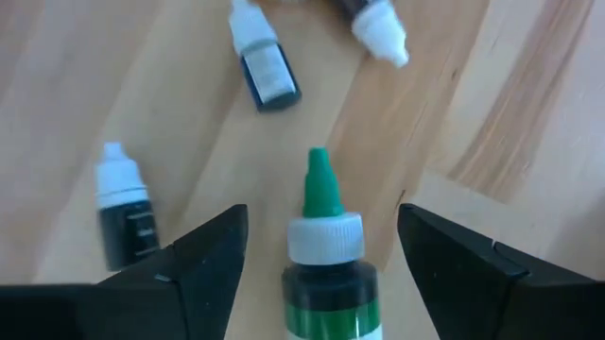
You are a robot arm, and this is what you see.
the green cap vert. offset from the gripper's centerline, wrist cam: 0.4 inches up
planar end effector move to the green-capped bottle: 0.1 inches left, 0.4 inches down
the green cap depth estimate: 4.2 inches
